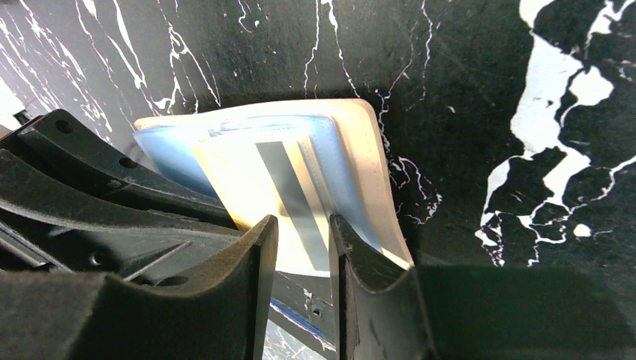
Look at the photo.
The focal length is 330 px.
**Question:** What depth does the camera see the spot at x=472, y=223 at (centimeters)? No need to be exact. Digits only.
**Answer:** 11

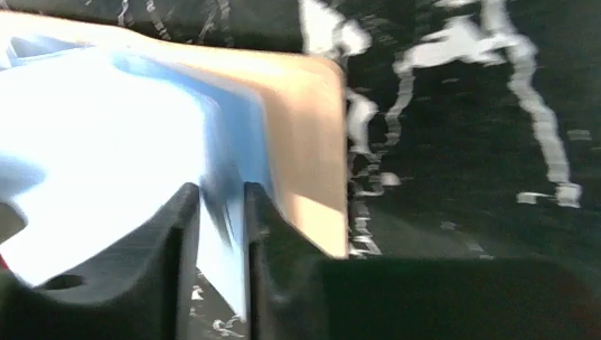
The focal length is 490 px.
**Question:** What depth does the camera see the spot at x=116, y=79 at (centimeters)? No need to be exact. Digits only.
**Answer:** 16

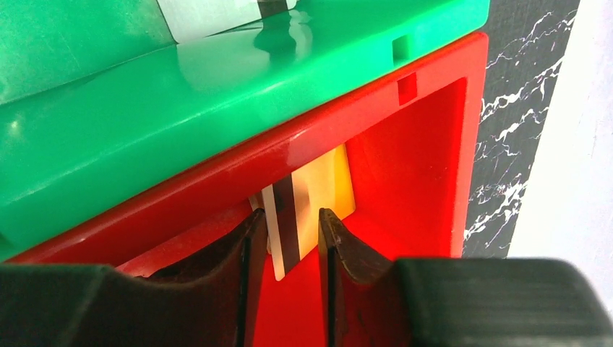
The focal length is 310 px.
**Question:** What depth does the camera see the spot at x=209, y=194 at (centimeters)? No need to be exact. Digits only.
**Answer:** 6

